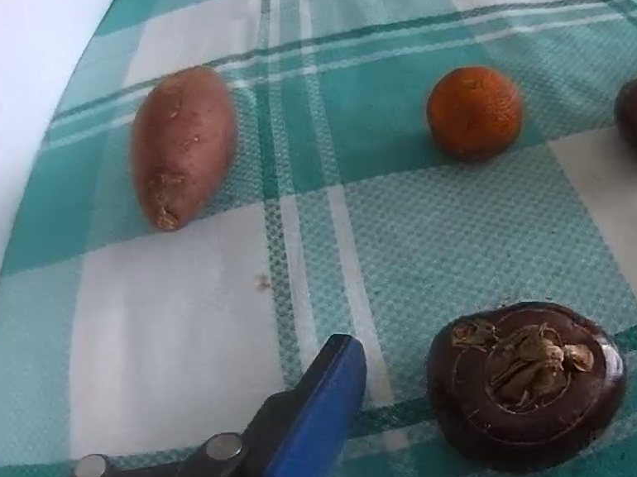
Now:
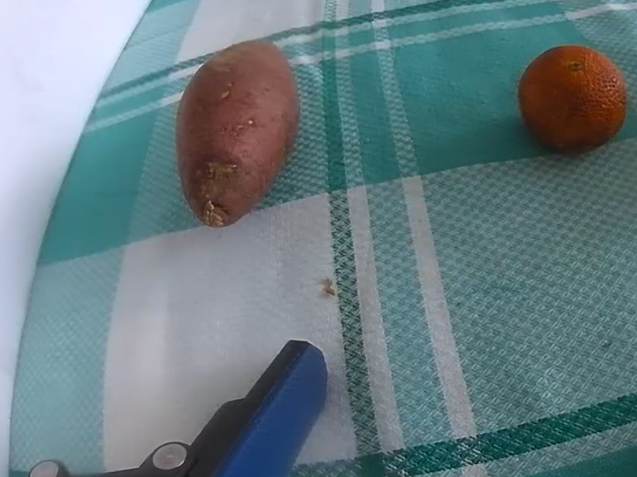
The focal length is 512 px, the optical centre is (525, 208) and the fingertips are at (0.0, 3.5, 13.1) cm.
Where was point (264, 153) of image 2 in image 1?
[207, 166]
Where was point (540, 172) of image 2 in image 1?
[447, 178]
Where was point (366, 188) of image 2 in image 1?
[296, 197]
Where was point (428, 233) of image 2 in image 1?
[349, 233]
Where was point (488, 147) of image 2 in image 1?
[401, 158]
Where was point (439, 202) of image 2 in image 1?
[359, 207]
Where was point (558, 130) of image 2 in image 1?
[459, 140]
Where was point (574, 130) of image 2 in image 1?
[473, 140]
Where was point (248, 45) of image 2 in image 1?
[192, 70]
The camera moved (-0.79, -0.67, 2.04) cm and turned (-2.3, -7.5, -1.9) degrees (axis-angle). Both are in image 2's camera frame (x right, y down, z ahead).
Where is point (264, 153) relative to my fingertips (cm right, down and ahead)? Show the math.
Same point in image 1: (207, 166)
Lens distortion: too large to triangulate
Depth by eye ≈ 12.6 cm
Right of the camera ≈ -7.1 cm
Down from the camera ≈ -1.5 cm
Offset = (right, down, depth) - fingertips = (-7.1, -1.5, 12.6) - (0.0, 3.5, 13.1) = (-7.1, -5.0, -0.5) cm
Is that point where the fingertips would close? no
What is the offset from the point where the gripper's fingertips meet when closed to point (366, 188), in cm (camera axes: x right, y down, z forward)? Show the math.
Same point in image 1: (296, 197)
Lens distortion: too large to triangulate
Depth by eye ≈ 14.5 cm
Right of the camera = (x - centre x) · depth / focal length = (366 - 525) · 14.5 / 512 = -4.5 cm
Down from the camera = (y - centre y) · depth / focal length = (188 - 208) · 14.5 / 512 = -0.6 cm
Offset = (right, down, depth) - fingertips = (-4.5, -0.6, 14.5) - (0.0, 3.5, 13.1) = (-4.5, -4.1, 1.4) cm
Is that point where the fingertips would close? no
